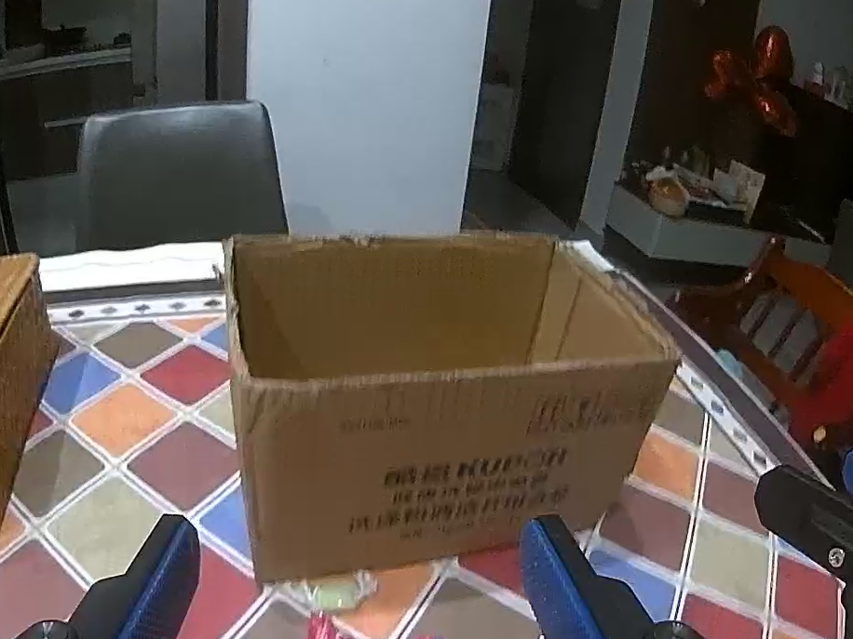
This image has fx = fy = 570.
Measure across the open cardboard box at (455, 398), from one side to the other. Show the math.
True size ≈ 20.5 cm
Edge pixels: (449, 234), (462, 555)
Size in pixels = √((462 − 449)² + (555 − 234)²) = 321 px
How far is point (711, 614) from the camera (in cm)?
30.5
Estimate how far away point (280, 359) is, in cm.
39.3
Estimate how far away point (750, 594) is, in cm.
31.4
